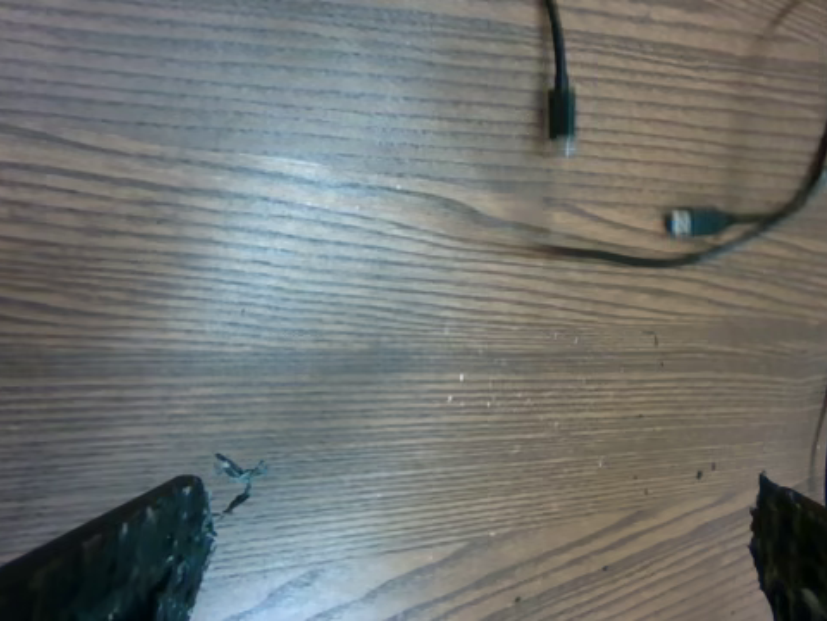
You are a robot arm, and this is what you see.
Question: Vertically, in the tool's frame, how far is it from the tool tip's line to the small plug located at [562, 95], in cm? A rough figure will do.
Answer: In the gripper's frame, the small plug located at [562, 95] sits relative to its pointing line, up or down, at 5 cm up.

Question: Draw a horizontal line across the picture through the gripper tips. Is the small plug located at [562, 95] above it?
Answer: Yes.

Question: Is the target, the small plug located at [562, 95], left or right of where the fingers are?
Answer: The small plug located at [562, 95] lies to the gripper's right.

